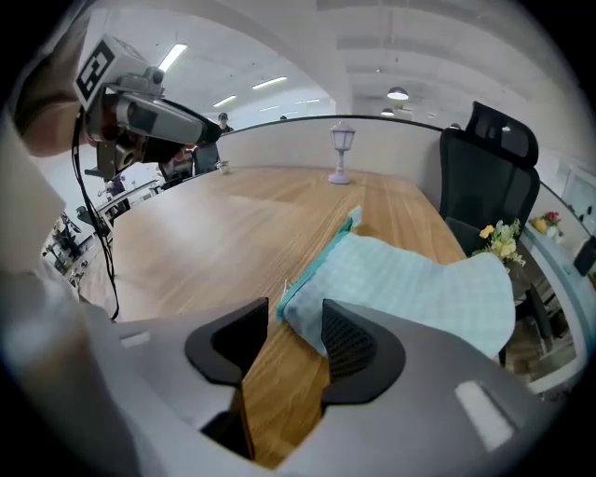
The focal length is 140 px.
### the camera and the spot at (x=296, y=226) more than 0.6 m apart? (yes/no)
No

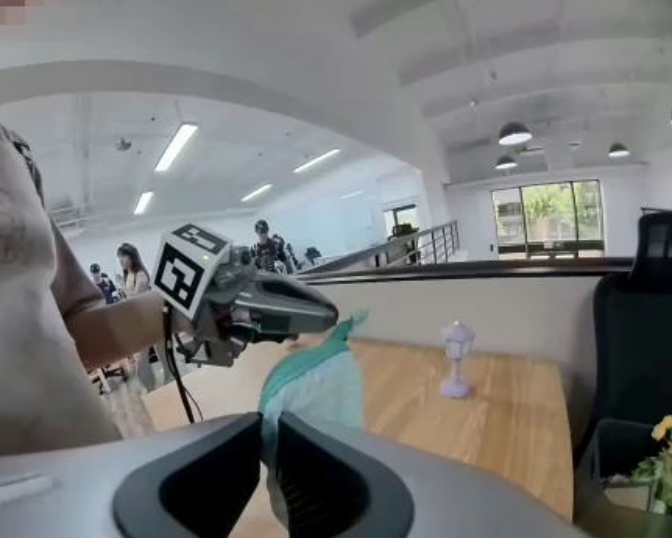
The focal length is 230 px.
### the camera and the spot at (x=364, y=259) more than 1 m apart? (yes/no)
Yes

